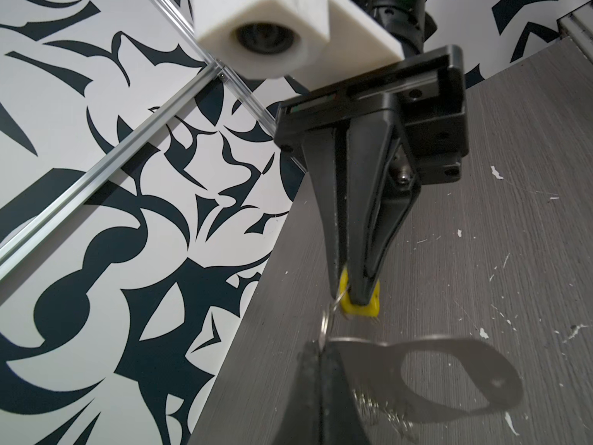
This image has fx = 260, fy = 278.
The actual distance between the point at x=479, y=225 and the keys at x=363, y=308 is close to 0.328 metres.
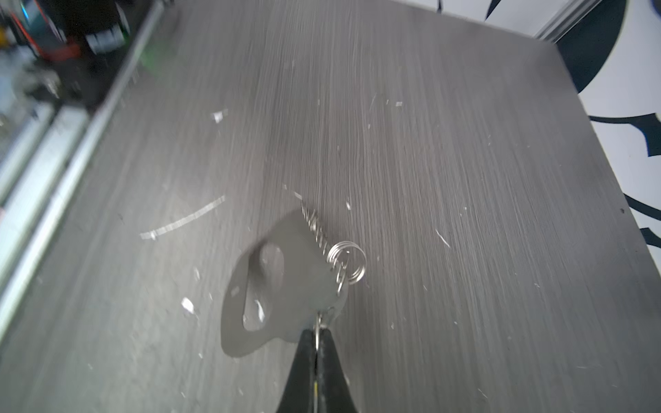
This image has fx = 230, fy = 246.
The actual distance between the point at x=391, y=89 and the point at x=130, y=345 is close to 0.406 metres.
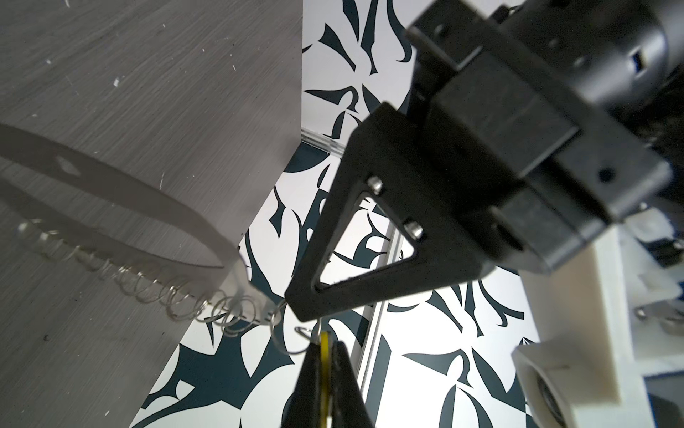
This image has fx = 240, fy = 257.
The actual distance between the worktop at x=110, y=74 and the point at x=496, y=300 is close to 0.891 metres.
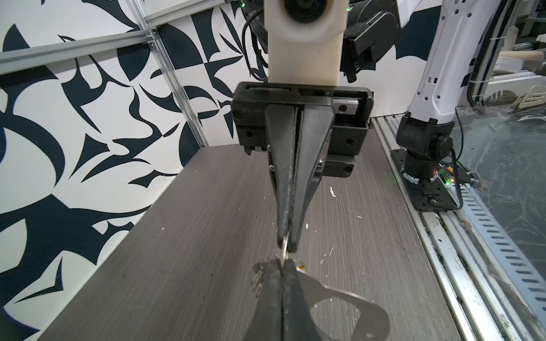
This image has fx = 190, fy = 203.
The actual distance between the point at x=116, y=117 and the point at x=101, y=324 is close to 0.481 metres.
